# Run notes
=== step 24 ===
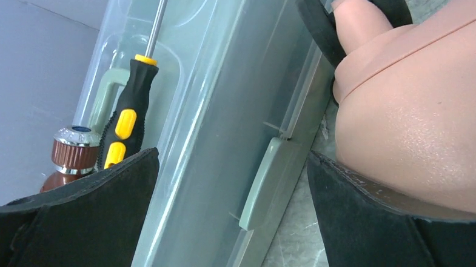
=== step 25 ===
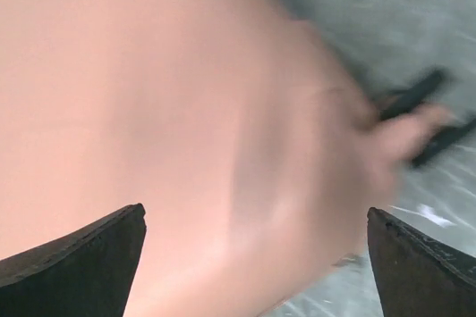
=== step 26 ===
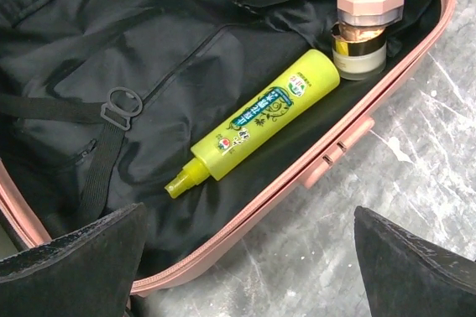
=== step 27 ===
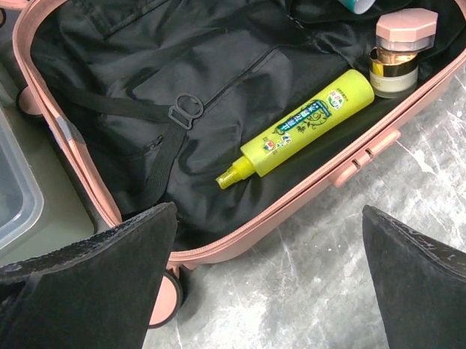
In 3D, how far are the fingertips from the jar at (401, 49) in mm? 301 millimeters.
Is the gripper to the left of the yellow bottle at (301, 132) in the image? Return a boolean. True
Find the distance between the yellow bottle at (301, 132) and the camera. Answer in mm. 370 millimeters.
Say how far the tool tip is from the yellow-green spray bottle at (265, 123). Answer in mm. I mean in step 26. 220 millimeters.
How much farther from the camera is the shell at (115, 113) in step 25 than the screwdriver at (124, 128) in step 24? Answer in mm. 64 millimeters.
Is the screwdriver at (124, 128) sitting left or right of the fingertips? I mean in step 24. Left.
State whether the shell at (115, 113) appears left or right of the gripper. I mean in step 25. Left.
